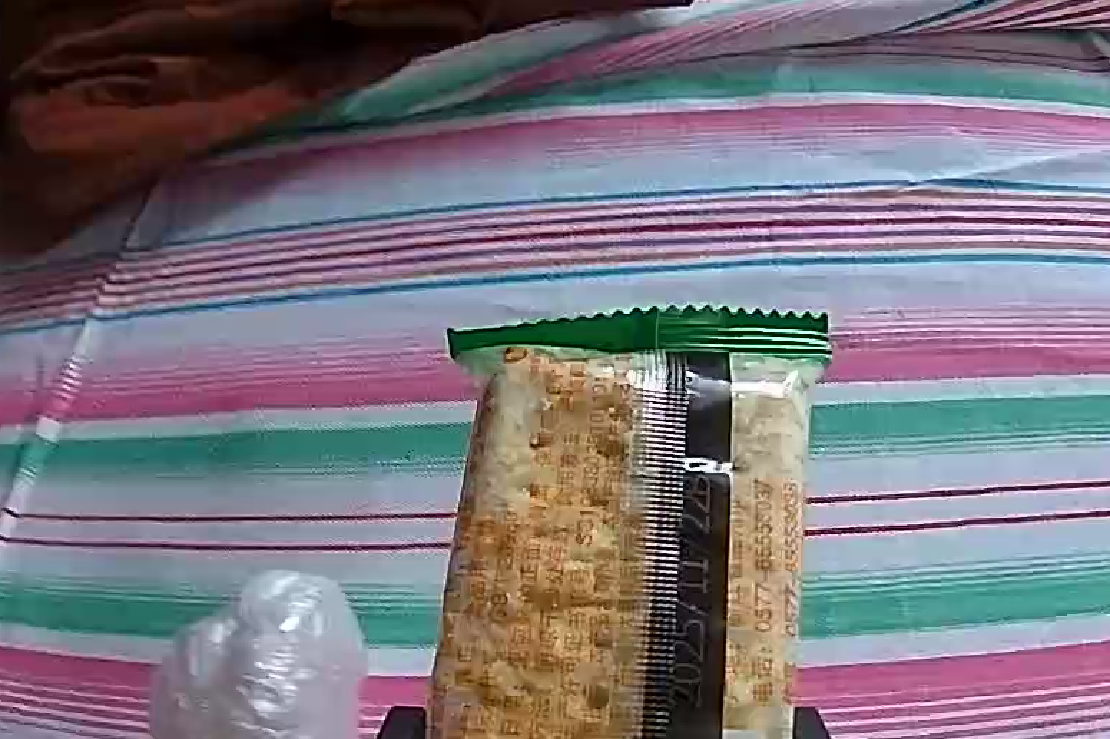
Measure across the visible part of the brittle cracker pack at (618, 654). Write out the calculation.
Physical size ≈ 4.6 cm
Edge pixels: (438, 641), (795, 667)
Size in pixels = √((795 − 438)² + (667 − 641)²) = 358 px
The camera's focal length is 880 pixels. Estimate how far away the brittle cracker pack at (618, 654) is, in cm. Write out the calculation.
Depth = focal length × physical size / size in pixels = 880 × 4.6 / 358 = 11.3 cm
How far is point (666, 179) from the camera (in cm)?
24.7
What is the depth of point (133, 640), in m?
0.186
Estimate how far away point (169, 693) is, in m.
0.144
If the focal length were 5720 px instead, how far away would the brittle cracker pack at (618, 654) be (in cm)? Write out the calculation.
Depth = focal length × physical size / size in pixels = 5720 × 4.6 / 358 = 73.5 cm
